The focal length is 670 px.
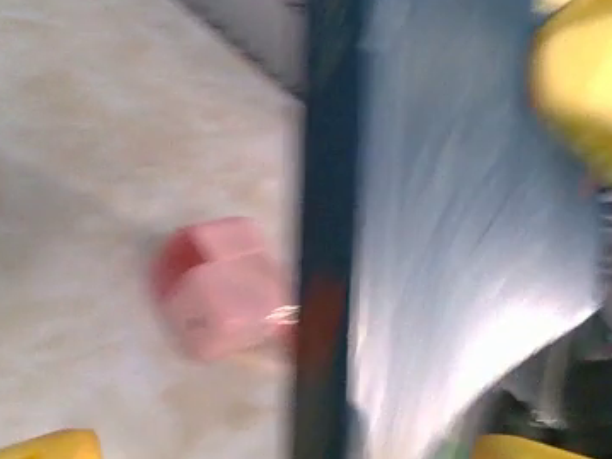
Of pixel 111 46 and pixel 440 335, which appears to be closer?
pixel 440 335

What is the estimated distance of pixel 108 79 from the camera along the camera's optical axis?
0.552 meters

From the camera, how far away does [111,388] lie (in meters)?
0.382

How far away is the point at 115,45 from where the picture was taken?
0.586m

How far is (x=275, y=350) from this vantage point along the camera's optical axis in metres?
0.466

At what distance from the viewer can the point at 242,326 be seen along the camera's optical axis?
40.6cm

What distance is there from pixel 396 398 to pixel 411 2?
0.053 metres

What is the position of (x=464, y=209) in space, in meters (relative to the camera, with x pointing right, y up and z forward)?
(0.026, 0.003, 0.110)

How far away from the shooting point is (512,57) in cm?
12.4

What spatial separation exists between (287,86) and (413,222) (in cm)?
69.1

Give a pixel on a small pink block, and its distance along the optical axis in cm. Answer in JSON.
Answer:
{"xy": [213, 290], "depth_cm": 40.1}

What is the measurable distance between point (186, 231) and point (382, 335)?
33.8 cm

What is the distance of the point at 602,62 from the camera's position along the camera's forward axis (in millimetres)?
137

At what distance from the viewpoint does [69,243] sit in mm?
427

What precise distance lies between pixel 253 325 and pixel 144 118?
22.4cm

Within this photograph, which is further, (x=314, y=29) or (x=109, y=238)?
(x=109, y=238)

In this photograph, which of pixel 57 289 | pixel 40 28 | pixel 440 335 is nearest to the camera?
pixel 440 335

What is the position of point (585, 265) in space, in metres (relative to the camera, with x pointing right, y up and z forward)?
(0.070, -0.009, 0.171)
